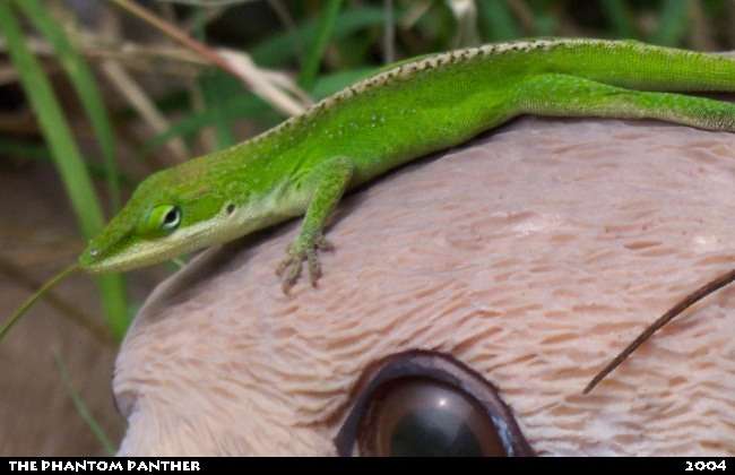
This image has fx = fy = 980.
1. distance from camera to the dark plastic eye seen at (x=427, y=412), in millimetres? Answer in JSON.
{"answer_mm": 104}
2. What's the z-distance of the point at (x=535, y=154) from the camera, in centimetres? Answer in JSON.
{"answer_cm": 11.9}
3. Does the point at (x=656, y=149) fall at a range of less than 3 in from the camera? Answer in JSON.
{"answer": false}
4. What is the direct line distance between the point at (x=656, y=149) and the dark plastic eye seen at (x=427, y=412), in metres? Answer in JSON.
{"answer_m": 0.041}
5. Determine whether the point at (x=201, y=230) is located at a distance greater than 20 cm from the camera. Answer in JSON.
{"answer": false}
